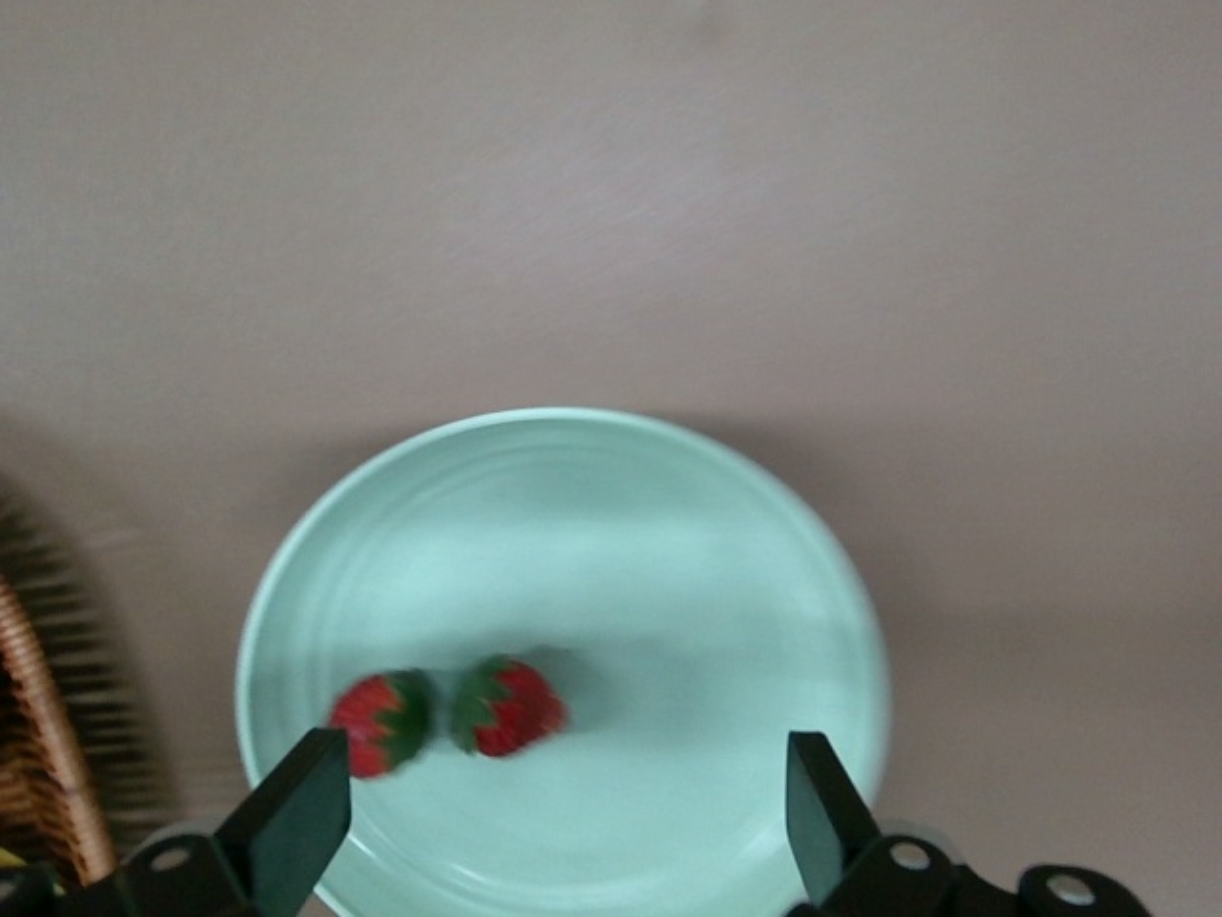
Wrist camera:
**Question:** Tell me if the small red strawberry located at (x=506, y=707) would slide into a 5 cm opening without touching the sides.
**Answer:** Yes

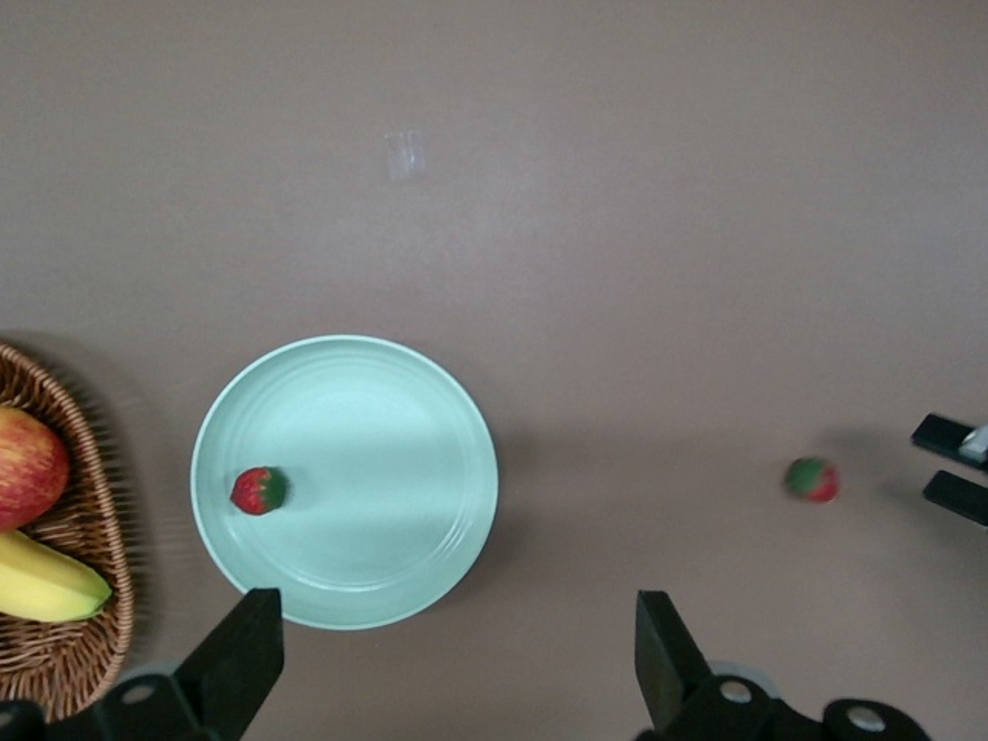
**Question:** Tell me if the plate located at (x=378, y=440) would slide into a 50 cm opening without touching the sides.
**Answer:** Yes

